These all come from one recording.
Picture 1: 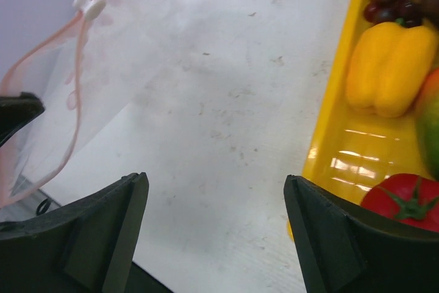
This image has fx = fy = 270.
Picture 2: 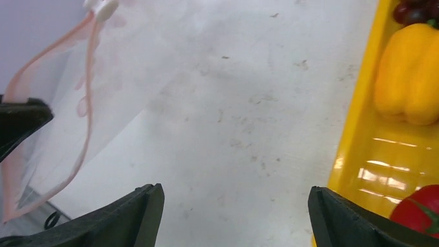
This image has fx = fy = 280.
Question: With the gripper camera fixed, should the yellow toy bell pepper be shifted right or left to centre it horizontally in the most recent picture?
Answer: left

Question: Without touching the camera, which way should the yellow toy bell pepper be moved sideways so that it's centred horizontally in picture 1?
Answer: left

